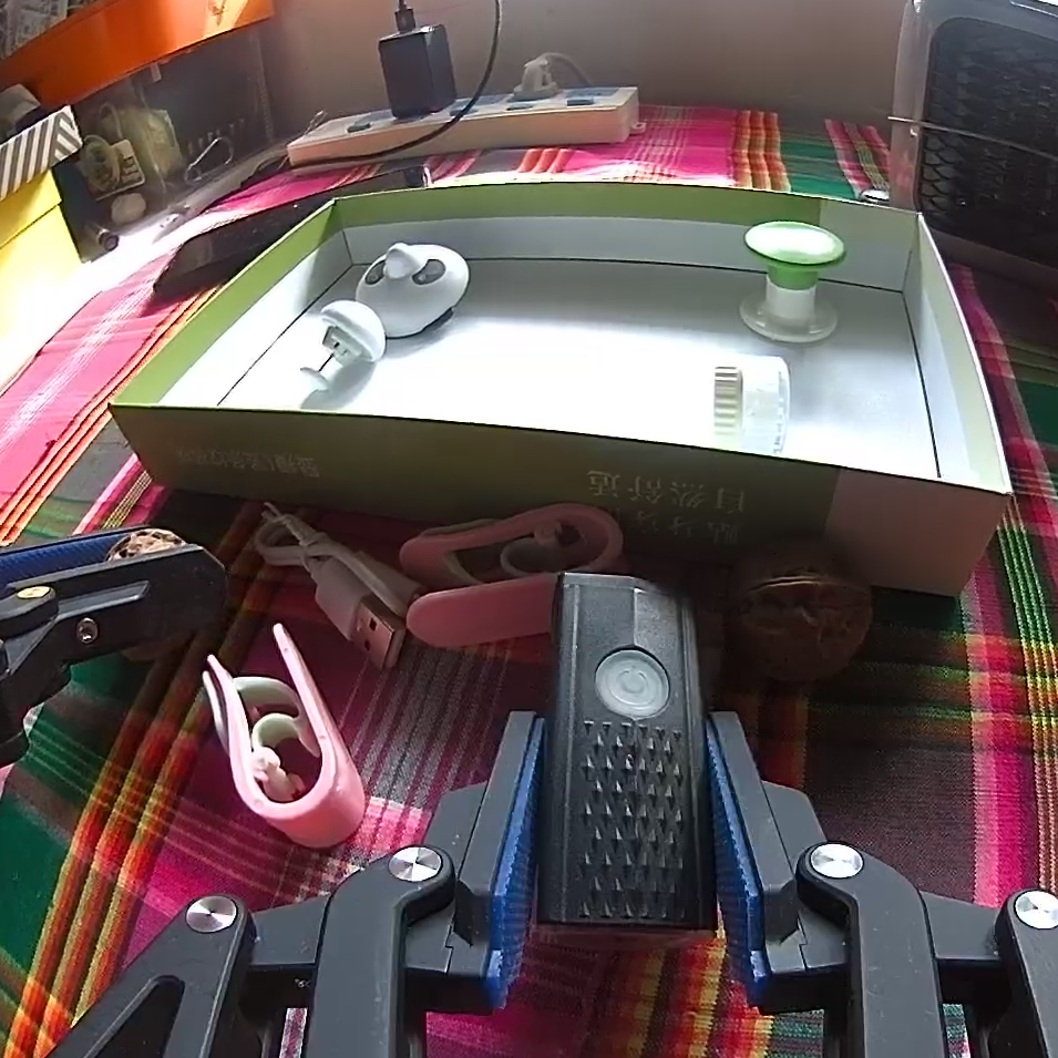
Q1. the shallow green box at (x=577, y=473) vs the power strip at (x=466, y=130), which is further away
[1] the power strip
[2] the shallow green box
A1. 1

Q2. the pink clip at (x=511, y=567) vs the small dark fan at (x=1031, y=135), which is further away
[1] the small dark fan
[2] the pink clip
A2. 1

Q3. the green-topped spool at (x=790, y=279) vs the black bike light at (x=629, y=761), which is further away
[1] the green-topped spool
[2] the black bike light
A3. 1

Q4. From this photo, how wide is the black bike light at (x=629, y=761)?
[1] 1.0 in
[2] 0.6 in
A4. 1

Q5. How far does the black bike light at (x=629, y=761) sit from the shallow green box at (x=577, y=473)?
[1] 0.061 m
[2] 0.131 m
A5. 1

